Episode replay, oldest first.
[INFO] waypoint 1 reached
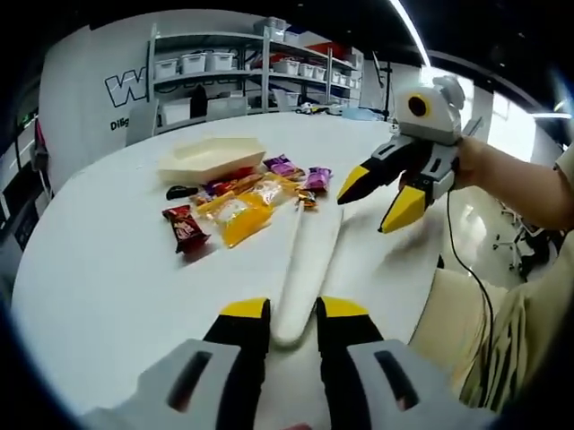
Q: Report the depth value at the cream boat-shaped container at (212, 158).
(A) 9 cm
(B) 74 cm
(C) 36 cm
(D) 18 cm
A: (C)
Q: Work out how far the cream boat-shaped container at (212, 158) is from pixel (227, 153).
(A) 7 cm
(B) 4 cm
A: (B)
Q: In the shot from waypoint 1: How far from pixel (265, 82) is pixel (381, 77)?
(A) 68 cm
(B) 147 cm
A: (B)
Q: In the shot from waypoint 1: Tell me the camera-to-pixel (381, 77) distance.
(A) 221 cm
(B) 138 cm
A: (B)
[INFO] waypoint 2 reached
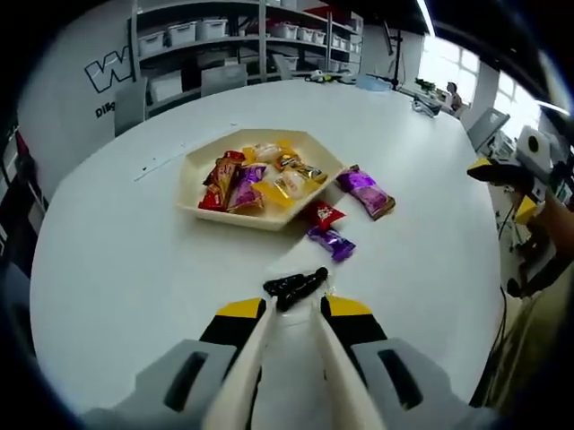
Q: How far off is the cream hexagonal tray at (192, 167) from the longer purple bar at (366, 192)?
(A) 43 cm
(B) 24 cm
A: (B)
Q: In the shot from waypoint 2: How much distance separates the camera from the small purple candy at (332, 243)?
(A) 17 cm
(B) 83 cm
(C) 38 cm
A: (A)
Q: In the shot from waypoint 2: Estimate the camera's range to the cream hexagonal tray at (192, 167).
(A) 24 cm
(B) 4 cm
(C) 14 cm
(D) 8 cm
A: (A)
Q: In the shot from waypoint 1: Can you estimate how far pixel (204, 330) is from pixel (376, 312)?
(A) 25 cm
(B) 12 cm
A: (B)
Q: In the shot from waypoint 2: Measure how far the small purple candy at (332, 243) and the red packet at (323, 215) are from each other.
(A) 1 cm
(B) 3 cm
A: (B)
